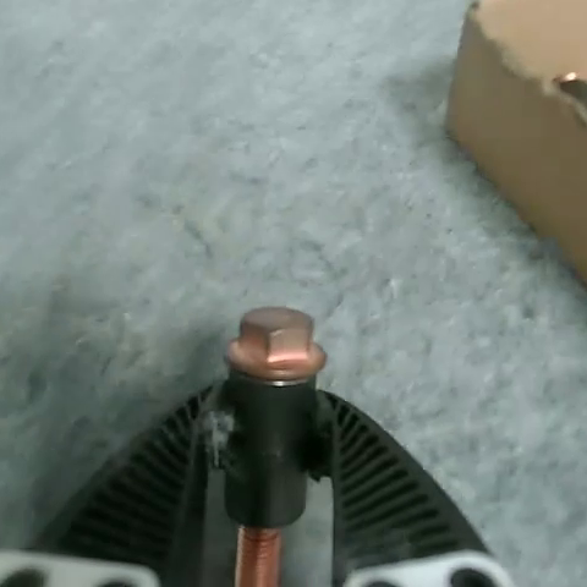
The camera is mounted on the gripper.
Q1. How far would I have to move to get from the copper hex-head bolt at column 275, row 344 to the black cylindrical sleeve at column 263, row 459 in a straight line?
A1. 2.3 cm

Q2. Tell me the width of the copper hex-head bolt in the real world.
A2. 1.7 cm

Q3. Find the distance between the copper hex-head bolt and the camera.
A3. 10.3 cm

